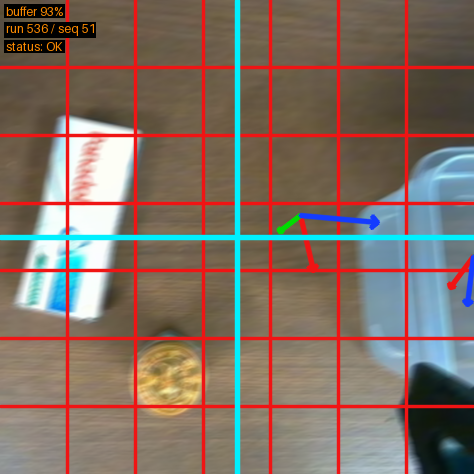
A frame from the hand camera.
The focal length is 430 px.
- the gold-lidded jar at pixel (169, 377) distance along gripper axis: 103 millimetres
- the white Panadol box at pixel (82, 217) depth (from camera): 259 millimetres
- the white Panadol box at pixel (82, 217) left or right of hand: Left
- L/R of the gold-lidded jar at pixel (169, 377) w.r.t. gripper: Left
